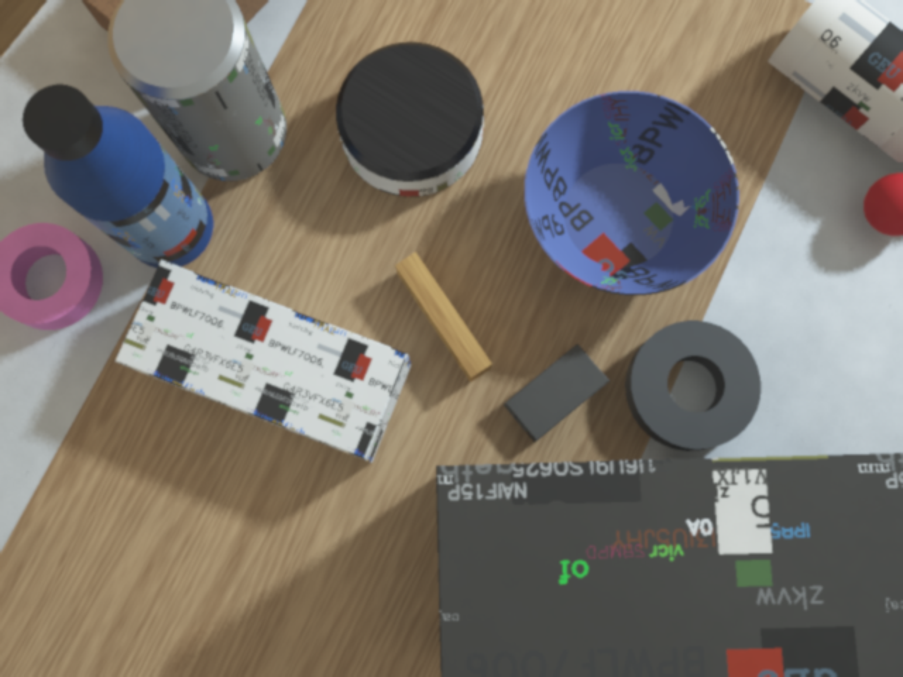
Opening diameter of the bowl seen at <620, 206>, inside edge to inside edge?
Around 5 in
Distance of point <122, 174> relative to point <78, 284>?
Around 5 in
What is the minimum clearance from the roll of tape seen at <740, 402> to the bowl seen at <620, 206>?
Around 1 in
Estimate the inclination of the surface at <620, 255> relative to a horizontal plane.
Around 0°
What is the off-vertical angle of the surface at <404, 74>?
Around 90°
